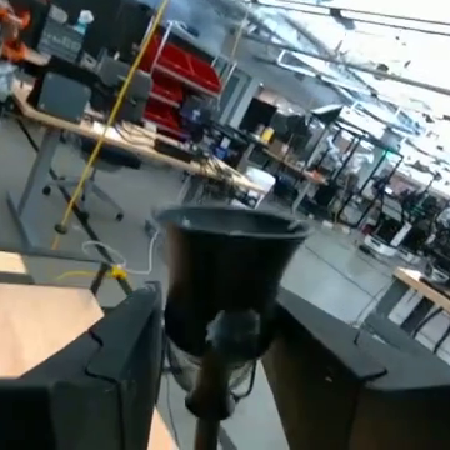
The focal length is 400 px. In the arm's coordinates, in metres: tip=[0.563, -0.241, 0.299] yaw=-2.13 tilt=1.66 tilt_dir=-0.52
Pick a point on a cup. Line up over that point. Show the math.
Cup: pixel (226, 336)
Spot straight below the gripper: below the picture
Error right in the picture ≈ 0.001 m
Error up in the picture ≈ -0.026 m (measured parallel to the ground, though from here the point appears above the landing spot)
Picture right, in the arm's axes = (cos(yaw), sin(yaw)) = (cos(-2.13), sin(-2.13)) = (-0.531, -0.848)
Picture up, in the arm's axes = (-sin(yaw), cos(yaw)) = (0.848, -0.531)
Move = error right · picture right + error up · picture up = 0.001 · (-0.531, -0.848) + (-0.026) · (0.848, -0.531) = (-0.023, 0.013) m
New position = tip + move = (0.563, -0.241) + (-0.023, 0.013) = (0.540, -0.228) m
Length of the move = √((-0.023)² + 0.013²) = 0.026 m
Lined up already (within 0.02 m)? 0.026 ≥ 0.02, so no
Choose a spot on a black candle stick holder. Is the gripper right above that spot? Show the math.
Black candle stick holder: pixel (228, 255)
Spot straight below the gripper: below the picture
Error right in the picture ≈ -0.007 m
Error up in the picture ≈ -0.024 m (measured parallel to the ground, though from here the point appears above the landing spot)
Picture right, in the arm's axes = (cos(yaw), sin(yaw)) = (cos(-2.13), sin(-2.13)) = (-0.531, -0.848)
Picture up, in the arm's axes = (-sin(yaw), cos(yaw)) = (0.848, -0.531)
Move = error right · picture right + error up · picture up = -0.007 · (-0.531, -0.848) + (-0.024) · (0.848, -0.531) = (-0.017, 0.019) m
New position = tip + move = (0.563, -0.241) + (-0.017, 0.019) = (0.546, -0.222) m
Length of the move = √((-0.017)² + 0.019²) = 0.025 m
Lined up (within 0.02 m)? 0.025 ≥ 0.02, so no
